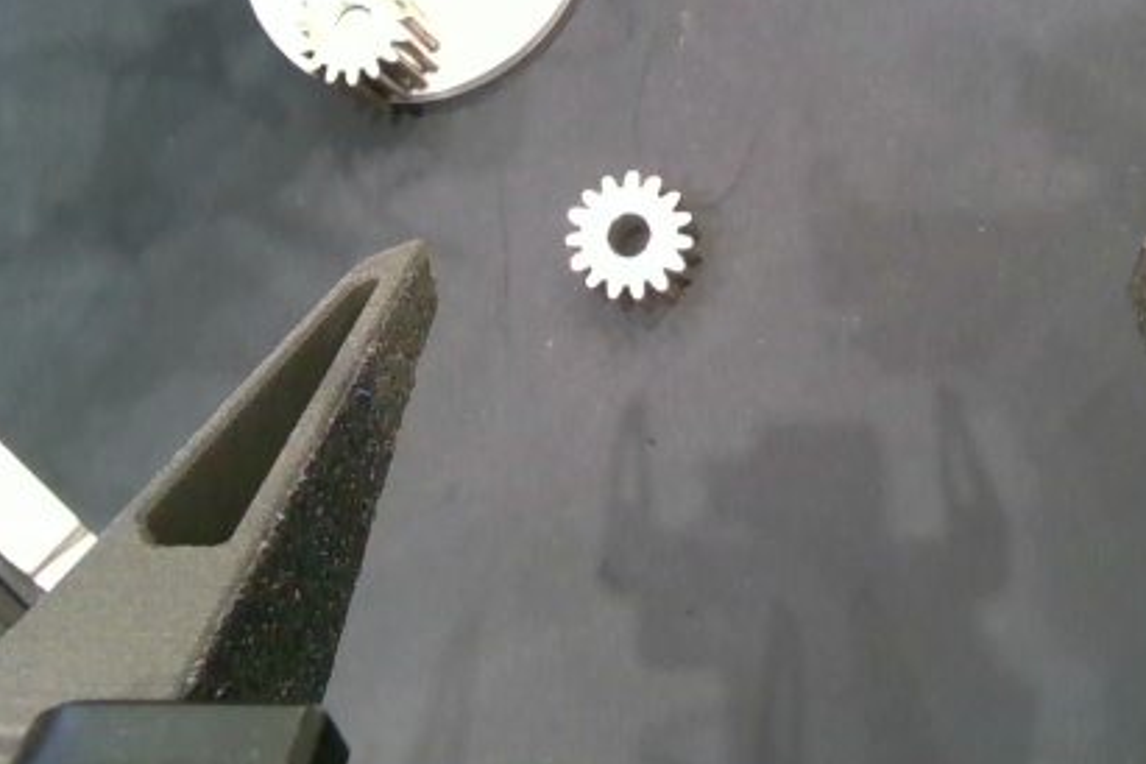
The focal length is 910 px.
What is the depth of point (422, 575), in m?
0.315
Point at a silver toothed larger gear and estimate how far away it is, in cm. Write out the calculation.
Location: (634, 241)
Endpoints: (620, 182), (643, 299)
Span in the image = √((643 − 620)² + (299 − 182)²) = 119 px
Physical span ≈ 3.9 cm
Depth = focal length × physical span / span in the image = 910 × 3.9 / 119 = 29.8 cm
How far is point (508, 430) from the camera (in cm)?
31.7
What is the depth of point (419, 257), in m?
0.119
